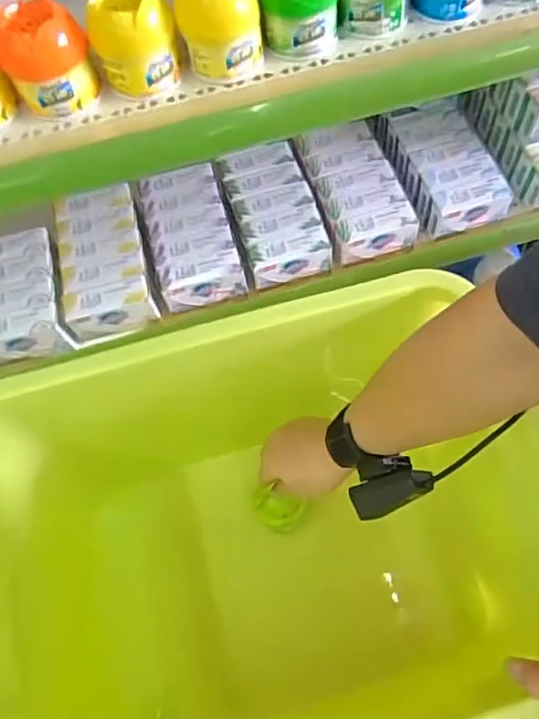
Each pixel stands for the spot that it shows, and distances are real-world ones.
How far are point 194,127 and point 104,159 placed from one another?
0.265ft

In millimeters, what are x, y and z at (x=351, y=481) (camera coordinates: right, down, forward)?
(76, 112, 509)

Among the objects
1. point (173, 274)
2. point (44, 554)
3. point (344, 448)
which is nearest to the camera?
point (344, 448)

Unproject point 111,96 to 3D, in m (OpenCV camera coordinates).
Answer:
(-0.132, -0.223, 0.508)

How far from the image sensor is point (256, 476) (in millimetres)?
731

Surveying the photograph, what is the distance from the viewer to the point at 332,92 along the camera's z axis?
0.493 meters

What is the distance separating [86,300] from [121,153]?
236 millimetres

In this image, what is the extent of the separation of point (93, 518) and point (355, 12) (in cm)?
56.8

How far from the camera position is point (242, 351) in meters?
0.550

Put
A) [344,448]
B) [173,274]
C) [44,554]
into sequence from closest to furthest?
[344,448], [44,554], [173,274]

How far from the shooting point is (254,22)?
1.564 feet

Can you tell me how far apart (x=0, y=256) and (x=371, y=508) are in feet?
1.796

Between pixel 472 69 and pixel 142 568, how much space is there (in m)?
0.615

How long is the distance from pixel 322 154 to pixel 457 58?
0.278 meters

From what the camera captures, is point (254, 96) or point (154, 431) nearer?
point (254, 96)

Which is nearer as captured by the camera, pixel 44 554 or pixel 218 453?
pixel 44 554

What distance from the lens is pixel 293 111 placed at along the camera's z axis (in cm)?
49.4

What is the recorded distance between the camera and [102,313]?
683 millimetres

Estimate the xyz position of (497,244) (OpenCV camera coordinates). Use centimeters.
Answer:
(31.4, -15.7, 76.3)

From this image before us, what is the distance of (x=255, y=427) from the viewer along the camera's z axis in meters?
0.699

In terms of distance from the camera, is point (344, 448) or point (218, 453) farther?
point (218, 453)

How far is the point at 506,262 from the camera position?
862 millimetres

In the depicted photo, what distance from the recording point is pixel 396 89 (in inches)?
19.57
